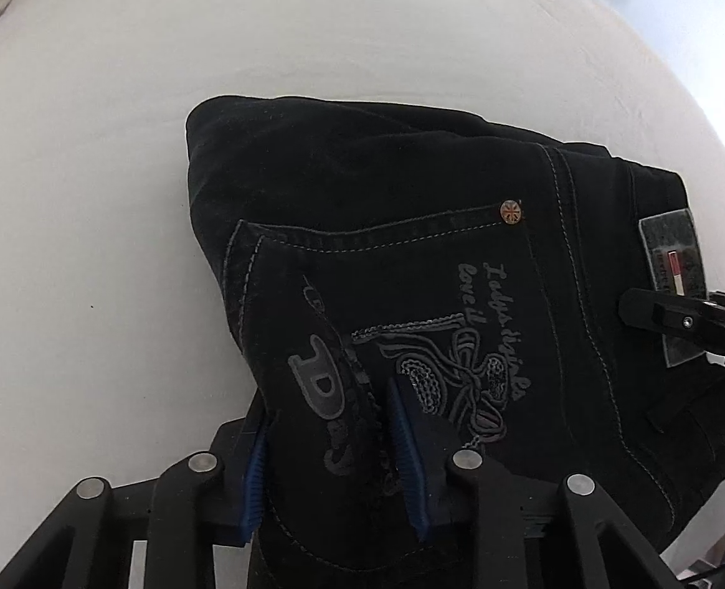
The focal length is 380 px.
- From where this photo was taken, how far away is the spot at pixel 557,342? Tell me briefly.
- The spot at pixel 557,342 sits 14.3 cm from the camera.
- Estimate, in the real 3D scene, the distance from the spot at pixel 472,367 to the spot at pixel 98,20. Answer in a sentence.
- The 3D distance between the spot at pixel 472,367 and the spot at pixel 98,20 comes to 37.1 cm.
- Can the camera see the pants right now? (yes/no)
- yes
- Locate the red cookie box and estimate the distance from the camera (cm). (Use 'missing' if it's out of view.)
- missing
